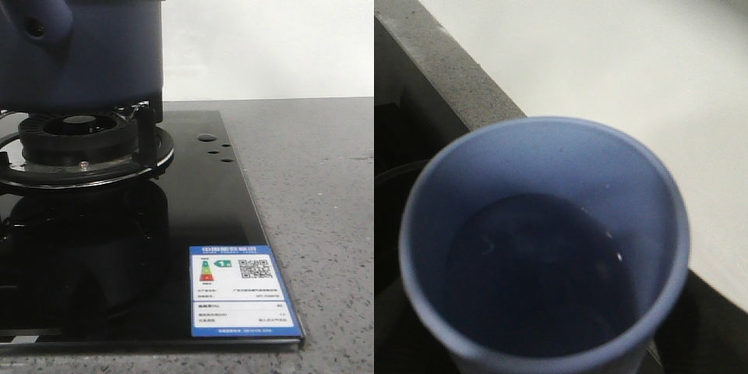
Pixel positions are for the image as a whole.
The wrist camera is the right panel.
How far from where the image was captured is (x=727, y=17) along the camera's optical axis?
1.102ft

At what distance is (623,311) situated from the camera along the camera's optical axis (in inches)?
5.07

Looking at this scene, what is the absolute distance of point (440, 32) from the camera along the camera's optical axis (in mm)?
647

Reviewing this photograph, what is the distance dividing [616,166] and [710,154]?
0.297 meters

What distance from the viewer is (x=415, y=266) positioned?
0.284 feet

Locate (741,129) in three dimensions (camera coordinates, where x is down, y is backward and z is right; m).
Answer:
(-0.054, -0.359, 0.166)

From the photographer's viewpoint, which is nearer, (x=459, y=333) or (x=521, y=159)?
(x=459, y=333)

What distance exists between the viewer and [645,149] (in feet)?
0.372

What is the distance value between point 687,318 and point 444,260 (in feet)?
0.233

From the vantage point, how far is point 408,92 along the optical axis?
0.523 metres

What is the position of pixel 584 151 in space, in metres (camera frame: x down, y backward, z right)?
(-0.012, -0.126, 0.008)

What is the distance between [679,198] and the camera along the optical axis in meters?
0.099

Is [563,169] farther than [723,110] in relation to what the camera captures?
No

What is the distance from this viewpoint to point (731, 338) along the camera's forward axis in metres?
0.075

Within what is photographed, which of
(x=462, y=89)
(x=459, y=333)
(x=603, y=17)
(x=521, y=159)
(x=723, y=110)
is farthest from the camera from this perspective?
(x=462, y=89)

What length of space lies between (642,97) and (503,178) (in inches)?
12.70

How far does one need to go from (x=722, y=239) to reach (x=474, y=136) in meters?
0.361
